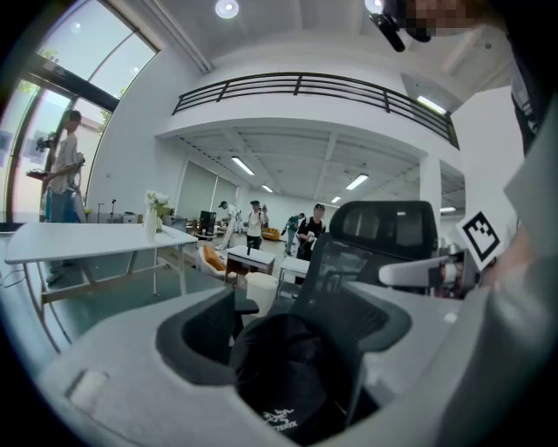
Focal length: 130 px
* **distance camera to the chair at x=383, y=228:** 0.34 m
* **the point at x=253, y=190 camera range:** 5.69 m
* **dist the chair at x=383, y=228 to the point at x=253, y=190:** 5.78 m
* **straight-line distance the point at x=390, y=256 to the point at x=281, y=133:** 2.65 m
* **shallower of the point at x=246, y=188 and the point at x=281, y=133:** the point at x=281, y=133
* **depth to the point at x=390, y=256:** 0.30 m
* **depth reading for the point at x=404, y=189:** 2.99 m
* **distant one of the point at x=207, y=127, the point at x=283, y=156:** the point at x=283, y=156
